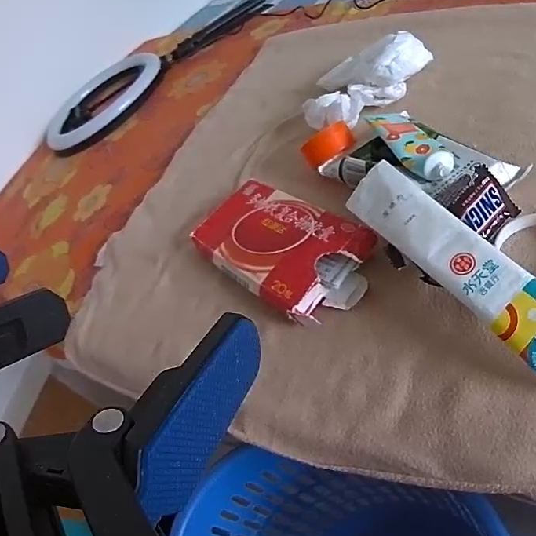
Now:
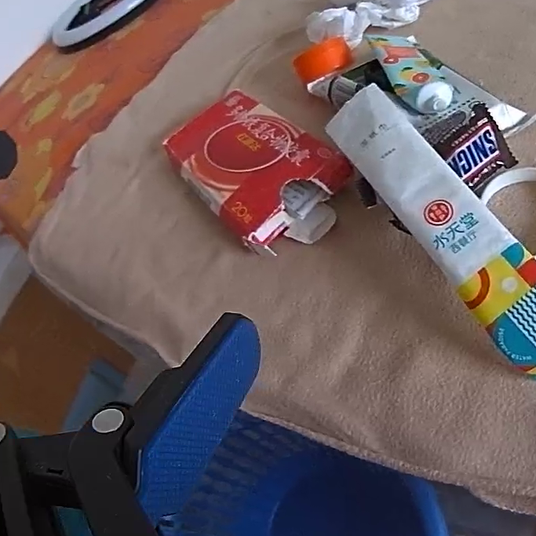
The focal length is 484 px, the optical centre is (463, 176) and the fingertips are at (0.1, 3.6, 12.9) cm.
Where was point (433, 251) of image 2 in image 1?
[464, 297]
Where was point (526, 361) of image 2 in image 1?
out of view
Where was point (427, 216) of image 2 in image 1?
[453, 269]
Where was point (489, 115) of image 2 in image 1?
[490, 174]
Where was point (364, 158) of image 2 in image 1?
[388, 227]
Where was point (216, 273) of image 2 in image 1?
[266, 348]
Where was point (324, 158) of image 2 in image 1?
[349, 231]
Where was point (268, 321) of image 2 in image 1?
[323, 383]
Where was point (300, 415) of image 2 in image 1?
[367, 459]
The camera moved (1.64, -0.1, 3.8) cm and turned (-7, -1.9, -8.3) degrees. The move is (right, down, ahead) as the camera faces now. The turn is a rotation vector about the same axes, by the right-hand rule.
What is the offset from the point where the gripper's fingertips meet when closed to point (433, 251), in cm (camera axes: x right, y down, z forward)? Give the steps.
Same point in image 1: (464, 297)
Lens distortion: small
Corrected for the turn = (464, 297) rotated by (7, 1.9, 8.3) degrees = (467, 236)
Shift in x = 467 − 433 = 34 px
Pixels from centre = 467 − 463 = 4 px
Depth = (focal length × move right − pixels from centre × move ahead) / shift = (484 × 1.64 − 4 × 3.8) / 34 = (793.76 − 15.2) / 34 = 778.56 / 34 = 22.9 cm
Right of the camera = (x − centre x) × depth / focal length = (433 − 463) × 22.9 / 484 = -1.4 cm
Down from the camera = (y − centre y) × depth / focal length = (251 − 176) × 22.9 / 484 = 3.5 cm
Offset = (right, down, depth) − fingertips = (-1.4, 3.5, 22.9) − (0.1, 3.6, 12.9) = (-1.5, -0.1, 10.0) cm
Between the fingers? no
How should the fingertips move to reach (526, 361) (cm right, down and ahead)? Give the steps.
Same point in image 1: out of view, so can't triangulate
Depth ≈ 20.8 cm
Right of the camera ≈ 2.9 cm
Down from the camera ≈ 8.4 cm
Offset = (right, down, depth) − fingertips = (2.9, 8.4, 20.8) − (0.1, 3.6, 12.9) = (2.8, 4.8, 7.9) cm
Between the fingers? no
